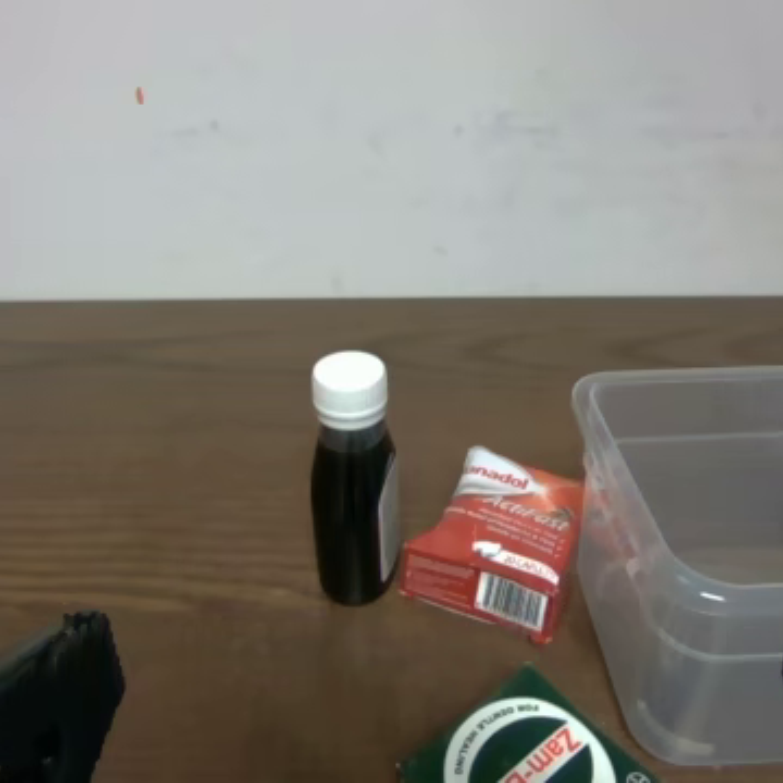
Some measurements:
depth reading for the container ... 32 centimetres
depth reading for the bottle ... 28 centimetres
the bottle width (real) ... 4 centimetres
